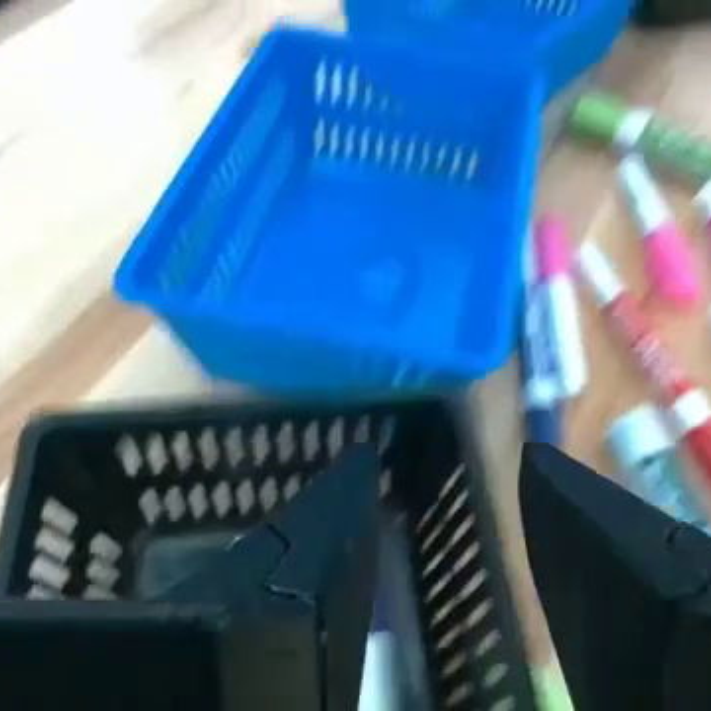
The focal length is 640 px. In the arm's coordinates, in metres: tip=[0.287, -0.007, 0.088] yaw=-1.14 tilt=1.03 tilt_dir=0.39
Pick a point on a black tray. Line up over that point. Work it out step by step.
Black tray: at (234, 492)
Spot straight below the gripper: (415, 633)
Gap right in the picture: about -0.053 m
Gap up in the picture: about 0.033 m
Picture right, in the arm's axes = (cos(yaw), sin(yaw)) = (cos(-1.14), sin(-1.14)) = (0.418, -0.909)
Picture up, in the arm's axes = (-sin(yaw), cos(yaw)) = (0.909, 0.418)
Move = gap right * picture right + gap up * picture up = -0.053 * (0.418, -0.909) + 0.033 * (0.909, 0.418) = (0.008, 0.062) m
New position = tip + move = (0.287, -0.007) + (0.008, 0.062) = (0.295, 0.055) m
Length of the move = sqrt(0.008^2 + 0.062^2) = 0.063 m
Lined up already (within 0.02 m)? 0.063 >= 0.02, so no
